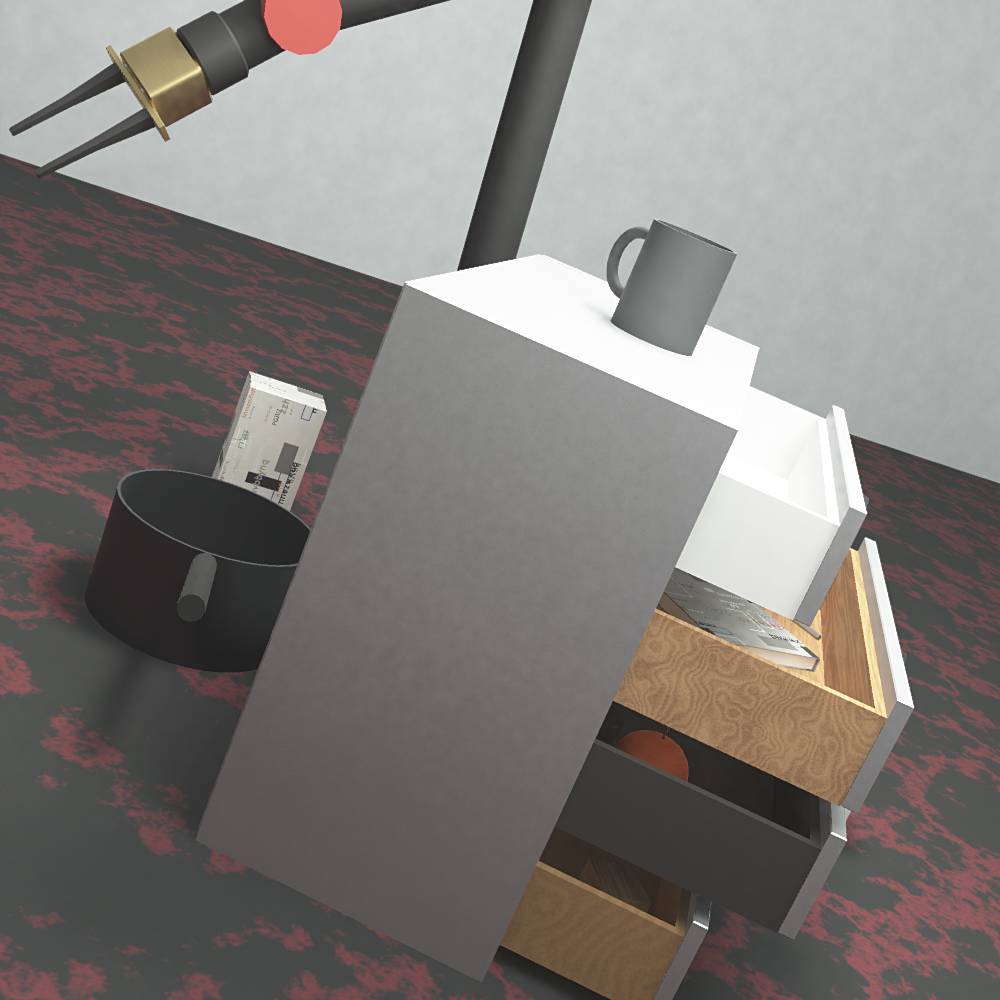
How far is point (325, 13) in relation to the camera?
1.314m

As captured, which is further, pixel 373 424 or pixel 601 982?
pixel 601 982

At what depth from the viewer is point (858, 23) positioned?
3.763 m

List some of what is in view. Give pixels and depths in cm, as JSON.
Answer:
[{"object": "mug", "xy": [668, 285], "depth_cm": 107.9}, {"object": "pot", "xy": [162, 563], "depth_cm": 122.8}]

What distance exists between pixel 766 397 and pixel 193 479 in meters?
0.579

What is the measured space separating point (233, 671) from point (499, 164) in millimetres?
590

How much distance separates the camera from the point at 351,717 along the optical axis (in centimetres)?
97.3

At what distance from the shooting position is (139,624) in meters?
1.248

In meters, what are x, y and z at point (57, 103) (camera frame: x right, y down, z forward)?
(-0.422, -0.378, 1.310)

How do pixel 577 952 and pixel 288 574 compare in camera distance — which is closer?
pixel 577 952

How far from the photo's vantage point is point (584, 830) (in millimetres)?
984

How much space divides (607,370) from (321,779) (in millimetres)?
360

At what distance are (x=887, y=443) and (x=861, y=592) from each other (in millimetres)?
3313

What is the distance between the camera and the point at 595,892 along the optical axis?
995mm

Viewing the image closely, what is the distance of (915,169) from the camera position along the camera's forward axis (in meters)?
4.010

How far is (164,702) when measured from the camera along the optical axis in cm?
118.7

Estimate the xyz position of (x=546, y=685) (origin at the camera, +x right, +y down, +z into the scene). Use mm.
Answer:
(32, 127, 938)
